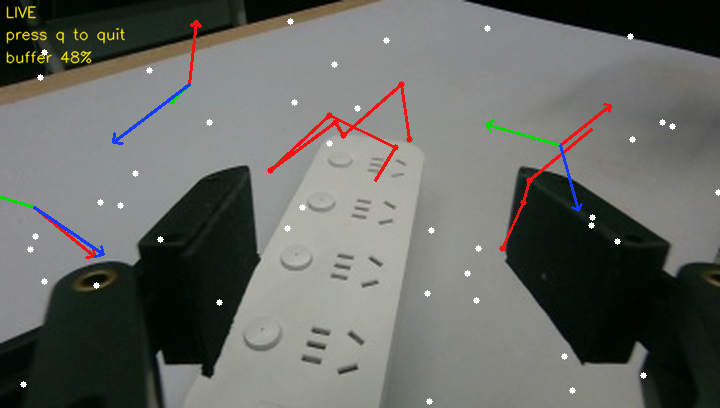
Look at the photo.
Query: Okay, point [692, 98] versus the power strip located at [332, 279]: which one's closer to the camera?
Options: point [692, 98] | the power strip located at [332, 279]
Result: the power strip located at [332, 279]
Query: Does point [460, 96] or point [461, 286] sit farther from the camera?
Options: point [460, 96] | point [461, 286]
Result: point [460, 96]
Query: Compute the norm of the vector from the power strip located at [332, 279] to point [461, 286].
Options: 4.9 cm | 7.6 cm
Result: 7.6 cm
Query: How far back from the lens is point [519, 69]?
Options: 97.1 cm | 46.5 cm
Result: 46.5 cm
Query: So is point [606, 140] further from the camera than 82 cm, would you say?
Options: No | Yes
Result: No
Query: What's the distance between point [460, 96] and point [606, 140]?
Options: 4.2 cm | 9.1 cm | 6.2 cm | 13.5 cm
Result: 13.5 cm
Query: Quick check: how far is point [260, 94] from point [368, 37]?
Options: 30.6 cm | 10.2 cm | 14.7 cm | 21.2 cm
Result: 21.2 cm
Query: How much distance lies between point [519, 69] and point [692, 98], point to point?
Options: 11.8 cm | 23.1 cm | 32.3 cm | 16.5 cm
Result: 16.5 cm
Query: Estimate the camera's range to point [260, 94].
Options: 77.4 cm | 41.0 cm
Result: 41.0 cm
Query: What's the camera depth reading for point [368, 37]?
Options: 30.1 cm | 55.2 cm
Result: 55.2 cm
